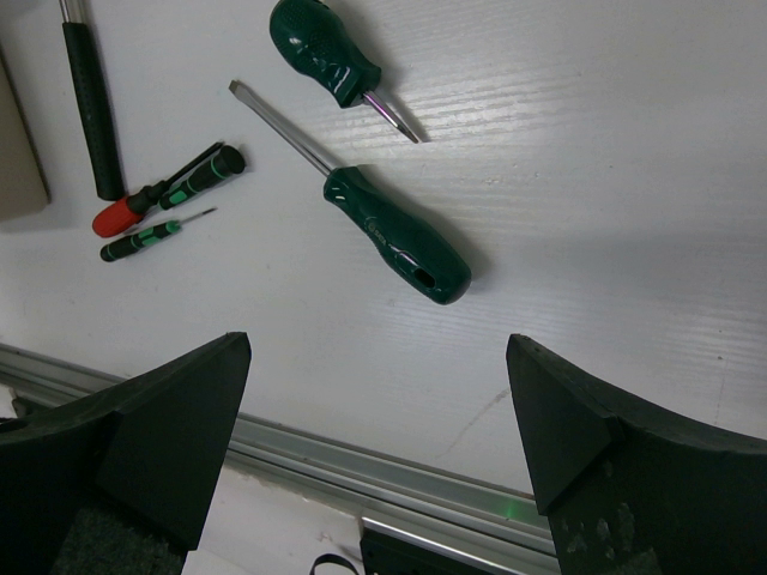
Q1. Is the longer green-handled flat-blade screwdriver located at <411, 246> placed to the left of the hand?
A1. No

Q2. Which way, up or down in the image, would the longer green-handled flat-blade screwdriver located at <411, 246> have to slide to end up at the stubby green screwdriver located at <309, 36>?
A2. Up

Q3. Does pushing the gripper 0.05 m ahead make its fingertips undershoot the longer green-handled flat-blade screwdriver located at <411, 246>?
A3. Yes

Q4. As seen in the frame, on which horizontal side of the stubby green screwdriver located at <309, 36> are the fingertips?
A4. Right

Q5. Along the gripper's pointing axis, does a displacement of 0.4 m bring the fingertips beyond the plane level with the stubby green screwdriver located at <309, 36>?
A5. Yes

